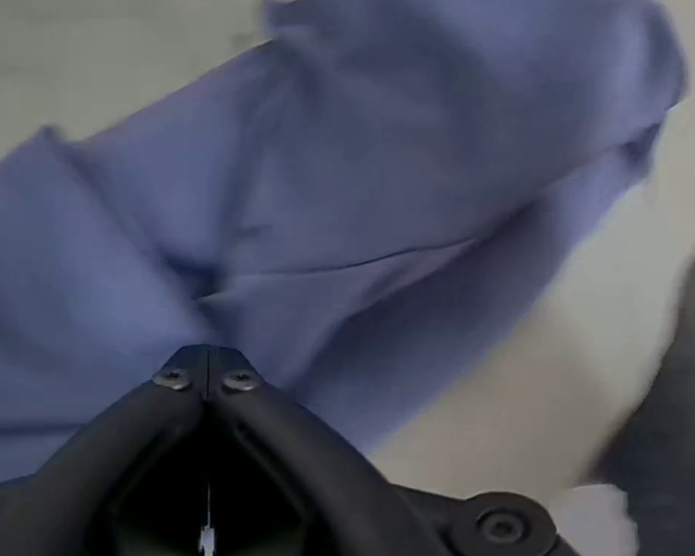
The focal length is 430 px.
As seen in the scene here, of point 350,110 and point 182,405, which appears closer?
point 182,405

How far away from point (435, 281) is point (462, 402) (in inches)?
1.71

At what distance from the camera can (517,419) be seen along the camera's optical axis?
14.9 centimetres

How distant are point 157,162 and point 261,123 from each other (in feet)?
0.139

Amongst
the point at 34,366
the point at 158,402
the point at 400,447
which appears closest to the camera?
the point at 158,402

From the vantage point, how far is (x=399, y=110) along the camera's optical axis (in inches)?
5.97

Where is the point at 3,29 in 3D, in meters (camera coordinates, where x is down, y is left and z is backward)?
(-0.145, 0.204, -0.165)

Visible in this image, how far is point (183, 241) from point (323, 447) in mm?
86

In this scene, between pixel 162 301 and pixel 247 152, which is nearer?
pixel 162 301

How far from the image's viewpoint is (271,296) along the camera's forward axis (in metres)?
0.130

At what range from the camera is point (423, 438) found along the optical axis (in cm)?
14.1

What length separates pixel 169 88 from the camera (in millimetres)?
166

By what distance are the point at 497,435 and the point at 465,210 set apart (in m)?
0.080

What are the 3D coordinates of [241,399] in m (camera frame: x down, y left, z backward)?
(0.024, 0.019, -0.081)

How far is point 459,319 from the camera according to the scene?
0.143 metres

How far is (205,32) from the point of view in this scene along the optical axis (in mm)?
182

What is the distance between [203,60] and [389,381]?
162mm

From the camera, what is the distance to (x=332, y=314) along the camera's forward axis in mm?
133

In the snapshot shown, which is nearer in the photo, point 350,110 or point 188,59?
point 350,110

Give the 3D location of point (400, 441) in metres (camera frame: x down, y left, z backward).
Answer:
(0.054, -0.020, -0.140)

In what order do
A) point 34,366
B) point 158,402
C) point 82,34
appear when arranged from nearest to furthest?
point 158,402
point 34,366
point 82,34

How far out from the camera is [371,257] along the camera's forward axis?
14.2 centimetres
